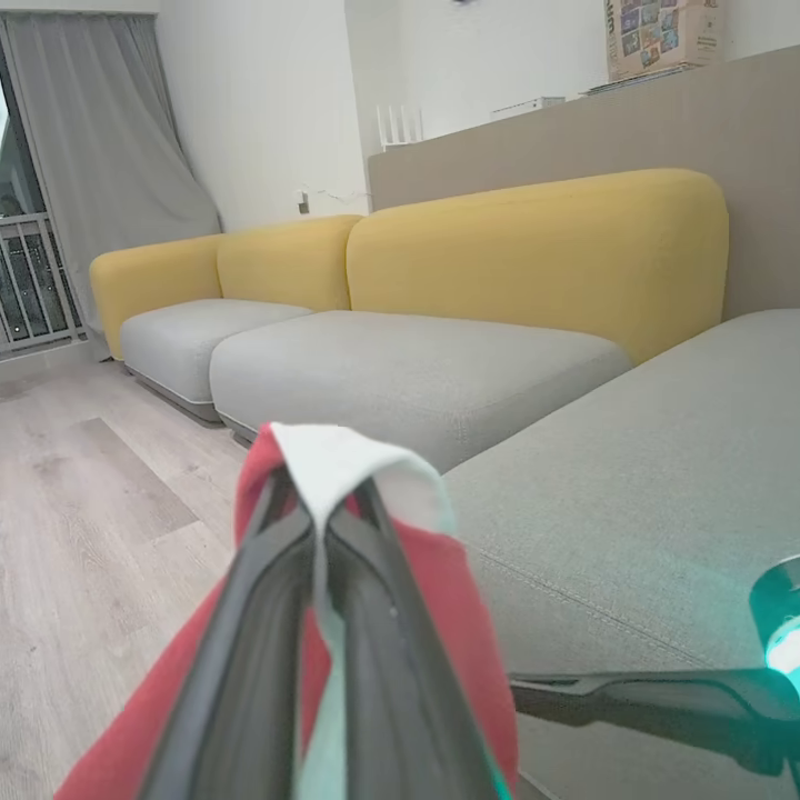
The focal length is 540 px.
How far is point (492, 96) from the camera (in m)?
2.088
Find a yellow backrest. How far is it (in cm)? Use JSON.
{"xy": [591, 253], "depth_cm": 123.5}
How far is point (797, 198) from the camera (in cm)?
109.9
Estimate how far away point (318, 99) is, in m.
2.483
